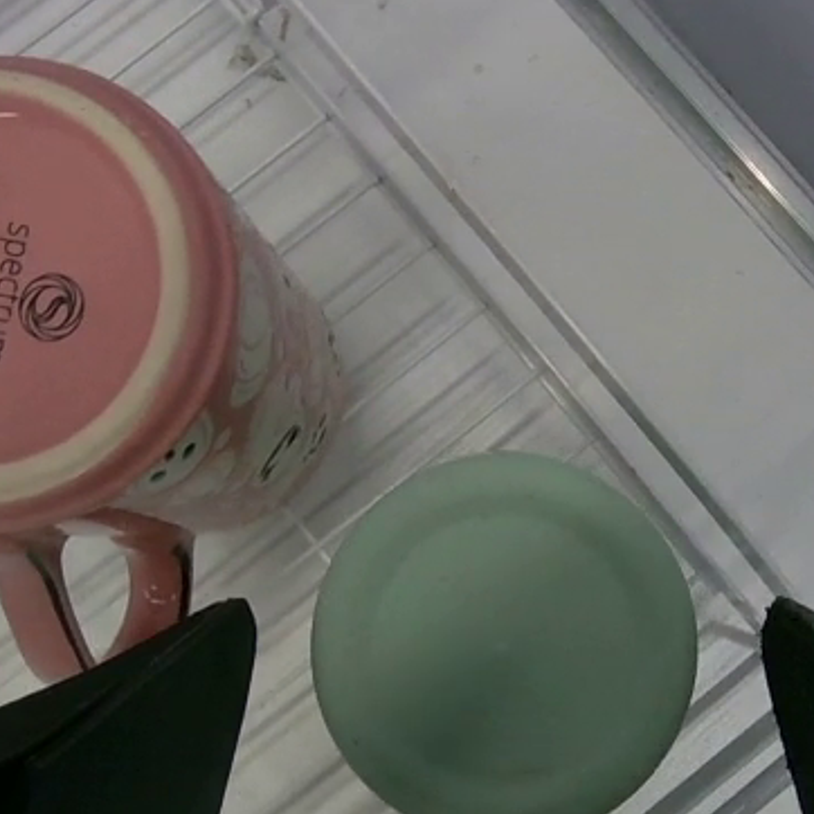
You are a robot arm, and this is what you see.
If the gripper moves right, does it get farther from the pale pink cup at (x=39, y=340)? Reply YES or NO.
YES

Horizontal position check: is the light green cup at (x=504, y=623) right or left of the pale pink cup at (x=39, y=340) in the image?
right

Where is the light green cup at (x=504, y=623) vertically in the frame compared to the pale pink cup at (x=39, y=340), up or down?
down

